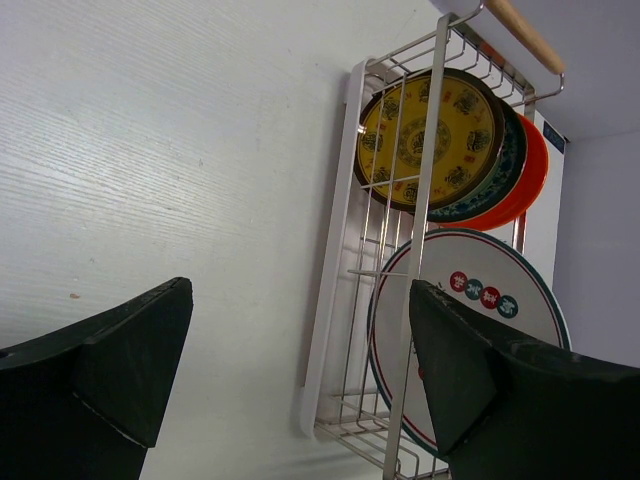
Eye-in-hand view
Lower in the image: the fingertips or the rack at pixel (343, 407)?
The rack at pixel (343, 407).

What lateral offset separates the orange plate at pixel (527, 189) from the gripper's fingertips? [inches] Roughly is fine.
Right: 9 in.

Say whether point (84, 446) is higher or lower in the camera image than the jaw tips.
Lower.

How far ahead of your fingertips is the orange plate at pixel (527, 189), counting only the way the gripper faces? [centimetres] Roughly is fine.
22 cm.

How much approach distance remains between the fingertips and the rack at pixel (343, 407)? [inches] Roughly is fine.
2 in.

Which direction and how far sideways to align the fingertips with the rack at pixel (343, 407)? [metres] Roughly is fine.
Right: 0.04 m.

